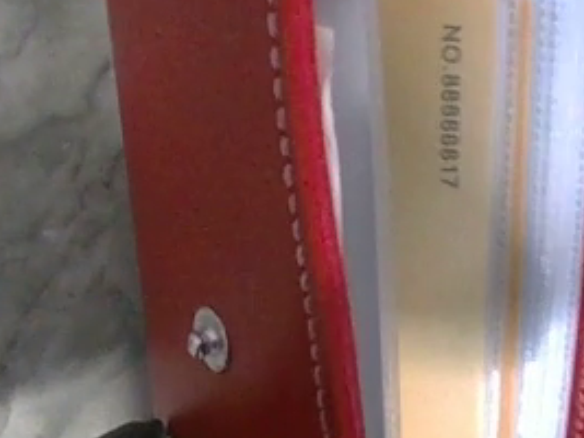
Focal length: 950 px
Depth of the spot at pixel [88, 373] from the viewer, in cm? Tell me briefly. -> It's about 17.3 cm away.
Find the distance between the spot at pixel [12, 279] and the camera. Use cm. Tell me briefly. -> Depth: 16.2 cm.
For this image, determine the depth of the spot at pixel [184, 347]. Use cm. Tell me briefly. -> I'd estimate 14.2 cm.
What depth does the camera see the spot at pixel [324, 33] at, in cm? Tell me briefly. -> Somewhere near 12.5 cm.
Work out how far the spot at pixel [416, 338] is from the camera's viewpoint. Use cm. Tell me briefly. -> The depth is 15.0 cm.
